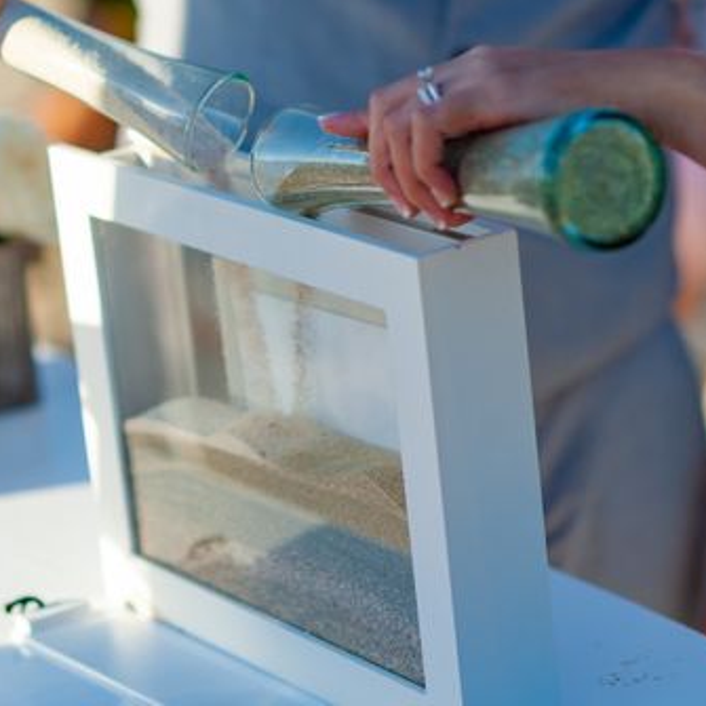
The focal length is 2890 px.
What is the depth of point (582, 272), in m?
1.813
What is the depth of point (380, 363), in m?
1.276
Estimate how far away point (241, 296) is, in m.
1.330
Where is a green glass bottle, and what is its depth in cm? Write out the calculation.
Pixel: (487, 173)
Endpoints: (251, 161), (664, 182)
Apparent size = √((664 - 251)² + (182 - 161)²) = 414 px
Actual size ≈ 16.8 cm
Depth = focal length · actual size / apparent size = 2890 · 16.8 / 414 = 117.3 cm
